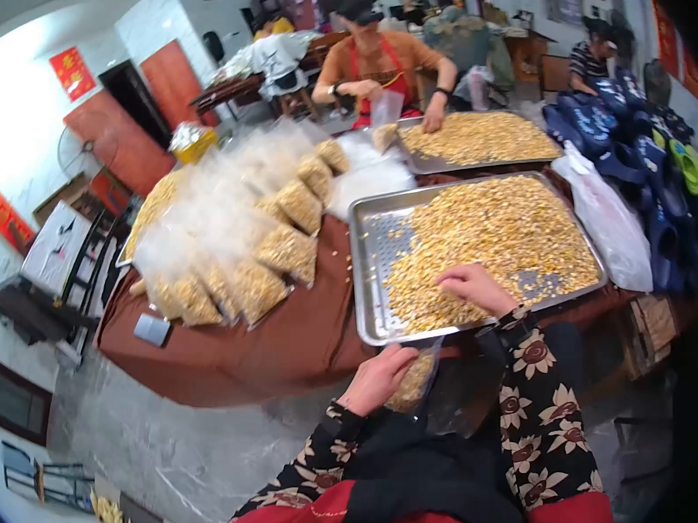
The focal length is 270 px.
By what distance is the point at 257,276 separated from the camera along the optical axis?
587mm

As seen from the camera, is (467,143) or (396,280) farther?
(467,143)

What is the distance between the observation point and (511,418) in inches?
12.71

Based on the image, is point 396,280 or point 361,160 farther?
point 361,160

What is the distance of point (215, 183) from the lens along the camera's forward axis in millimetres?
704

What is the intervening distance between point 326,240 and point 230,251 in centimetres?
24.6

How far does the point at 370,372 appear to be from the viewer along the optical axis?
1.232ft

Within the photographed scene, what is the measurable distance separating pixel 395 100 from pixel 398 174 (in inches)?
10.27

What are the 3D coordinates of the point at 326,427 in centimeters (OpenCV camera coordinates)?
(-2.7, 24.2, 34.3)

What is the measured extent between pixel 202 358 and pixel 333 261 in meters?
0.403

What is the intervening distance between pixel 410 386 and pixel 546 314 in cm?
31.8

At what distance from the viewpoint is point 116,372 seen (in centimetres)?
146.1

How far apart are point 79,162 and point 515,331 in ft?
11.491

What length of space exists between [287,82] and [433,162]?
2416mm

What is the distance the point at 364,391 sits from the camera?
1.187 ft

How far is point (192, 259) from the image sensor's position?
0.603 metres

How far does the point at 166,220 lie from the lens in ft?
2.078

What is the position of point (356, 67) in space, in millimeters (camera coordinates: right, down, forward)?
(50, -804, 928)

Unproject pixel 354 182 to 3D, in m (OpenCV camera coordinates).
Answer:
(0.019, -0.251, 0.844)

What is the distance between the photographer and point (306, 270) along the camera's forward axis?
630mm
